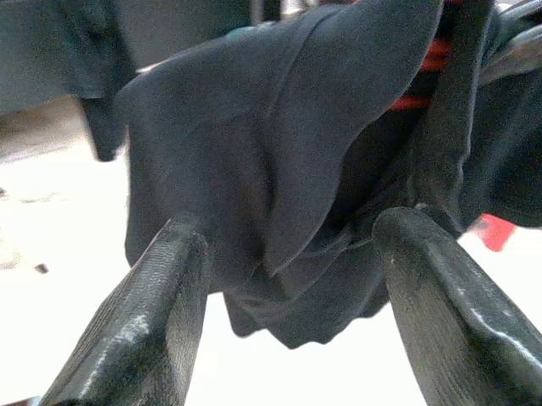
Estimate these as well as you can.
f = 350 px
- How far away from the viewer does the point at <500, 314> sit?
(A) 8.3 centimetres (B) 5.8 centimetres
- (B)
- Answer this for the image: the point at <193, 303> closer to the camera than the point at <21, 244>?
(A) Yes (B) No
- (A)
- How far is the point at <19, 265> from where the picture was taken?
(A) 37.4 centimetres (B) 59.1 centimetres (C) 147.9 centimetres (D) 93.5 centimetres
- (D)
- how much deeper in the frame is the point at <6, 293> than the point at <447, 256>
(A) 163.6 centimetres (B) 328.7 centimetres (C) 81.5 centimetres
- (C)
